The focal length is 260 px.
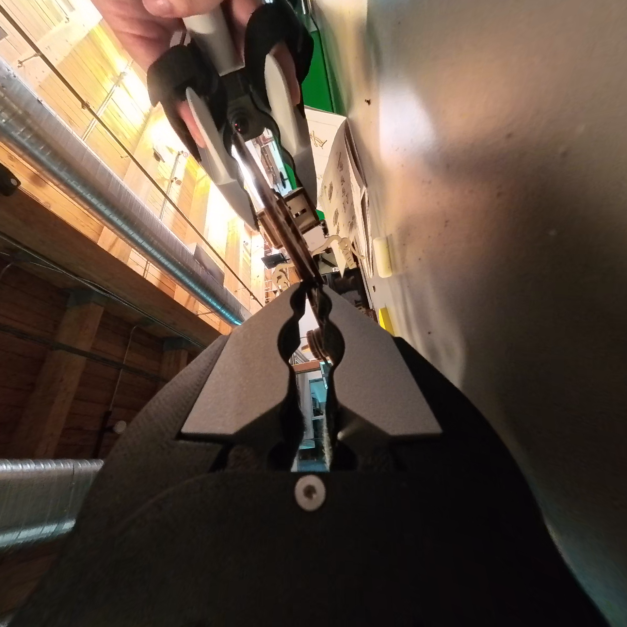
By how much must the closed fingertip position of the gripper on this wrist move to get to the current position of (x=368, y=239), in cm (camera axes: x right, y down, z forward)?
(6.0, -6.6, 13.6)

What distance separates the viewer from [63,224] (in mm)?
2152

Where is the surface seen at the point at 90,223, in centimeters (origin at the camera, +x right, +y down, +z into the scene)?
(-256.3, -104.0, 303.0)

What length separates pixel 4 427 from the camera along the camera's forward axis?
1.971 m

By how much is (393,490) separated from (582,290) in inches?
1.77

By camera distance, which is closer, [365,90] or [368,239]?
[365,90]

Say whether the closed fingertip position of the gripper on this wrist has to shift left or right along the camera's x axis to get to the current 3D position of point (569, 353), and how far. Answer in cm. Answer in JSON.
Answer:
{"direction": "right", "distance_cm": 3.8}

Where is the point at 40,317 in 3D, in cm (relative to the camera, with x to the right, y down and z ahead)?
(-243.6, 3.9, 234.6)

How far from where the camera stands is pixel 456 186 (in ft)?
0.205

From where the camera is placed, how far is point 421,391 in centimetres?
7.5

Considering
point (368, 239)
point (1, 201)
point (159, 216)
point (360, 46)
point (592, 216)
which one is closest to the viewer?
point (592, 216)

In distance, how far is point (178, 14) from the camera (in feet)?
0.435

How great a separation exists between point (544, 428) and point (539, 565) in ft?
0.073

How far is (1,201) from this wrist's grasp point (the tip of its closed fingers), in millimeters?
2769

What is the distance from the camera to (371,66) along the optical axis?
0.384 ft

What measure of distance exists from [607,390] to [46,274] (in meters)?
3.394

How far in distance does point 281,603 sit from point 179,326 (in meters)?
3.759

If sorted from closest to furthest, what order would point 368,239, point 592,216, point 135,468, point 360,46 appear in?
point 592,216, point 135,468, point 360,46, point 368,239

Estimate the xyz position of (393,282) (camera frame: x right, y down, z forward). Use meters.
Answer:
(0.059, -0.023, 0.195)

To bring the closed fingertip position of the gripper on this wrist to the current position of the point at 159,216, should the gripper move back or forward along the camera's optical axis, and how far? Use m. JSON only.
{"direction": "forward", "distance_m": 3.891}

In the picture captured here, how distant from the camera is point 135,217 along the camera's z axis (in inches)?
99.41

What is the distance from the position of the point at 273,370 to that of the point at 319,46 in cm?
46.9

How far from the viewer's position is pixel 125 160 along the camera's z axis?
3.676m

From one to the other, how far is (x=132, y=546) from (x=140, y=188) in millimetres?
4353

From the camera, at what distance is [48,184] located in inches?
103.89

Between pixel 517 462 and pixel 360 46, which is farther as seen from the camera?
pixel 360 46

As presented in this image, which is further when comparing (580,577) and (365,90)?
(365,90)
